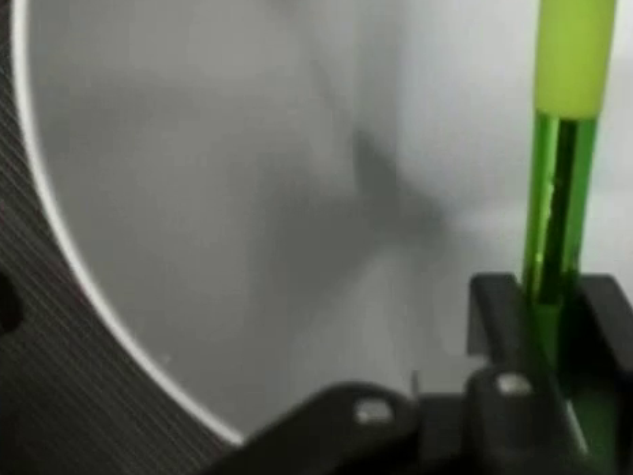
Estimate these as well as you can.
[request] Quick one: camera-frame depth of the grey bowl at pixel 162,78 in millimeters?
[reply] 197 millimetres
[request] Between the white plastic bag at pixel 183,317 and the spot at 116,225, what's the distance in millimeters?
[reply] no white plastic bag in view
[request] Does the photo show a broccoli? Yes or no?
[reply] no
